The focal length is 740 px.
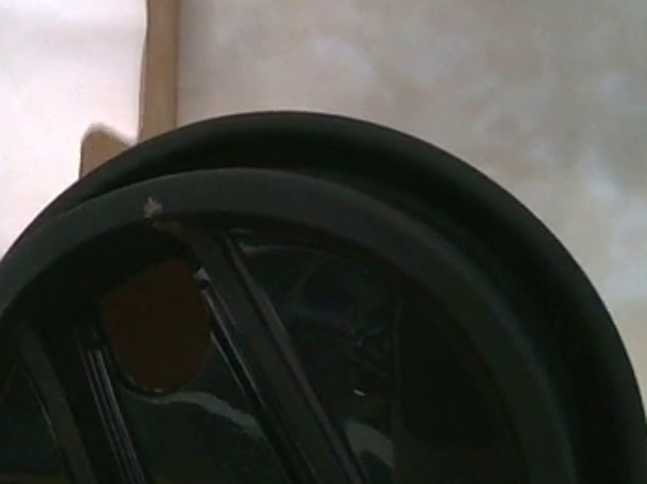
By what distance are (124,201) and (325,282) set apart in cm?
2.3

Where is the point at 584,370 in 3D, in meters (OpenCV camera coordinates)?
(0.026, 0.013, 0.077)

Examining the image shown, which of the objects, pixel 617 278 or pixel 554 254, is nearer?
pixel 554 254

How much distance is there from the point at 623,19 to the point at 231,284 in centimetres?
15.6

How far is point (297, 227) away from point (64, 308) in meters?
0.029

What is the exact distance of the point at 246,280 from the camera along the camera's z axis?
0.076 m

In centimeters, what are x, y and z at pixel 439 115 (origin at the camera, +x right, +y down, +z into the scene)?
(3.0, -3.4, 19.8)

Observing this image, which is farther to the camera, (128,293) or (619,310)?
(619,310)

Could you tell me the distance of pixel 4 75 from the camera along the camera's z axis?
208 millimetres

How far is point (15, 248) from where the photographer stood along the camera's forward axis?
3.22 inches

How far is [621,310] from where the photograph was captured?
0.184 meters

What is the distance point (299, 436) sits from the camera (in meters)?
0.074

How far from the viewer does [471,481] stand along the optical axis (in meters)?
0.070

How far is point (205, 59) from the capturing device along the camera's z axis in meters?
0.214

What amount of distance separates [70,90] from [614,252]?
15.0cm

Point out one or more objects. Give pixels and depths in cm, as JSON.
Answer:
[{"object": "black lid", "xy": [293, 441], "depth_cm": 7.4}]

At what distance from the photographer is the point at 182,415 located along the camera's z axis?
0.258 feet

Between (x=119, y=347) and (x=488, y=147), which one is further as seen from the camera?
(x=488, y=147)
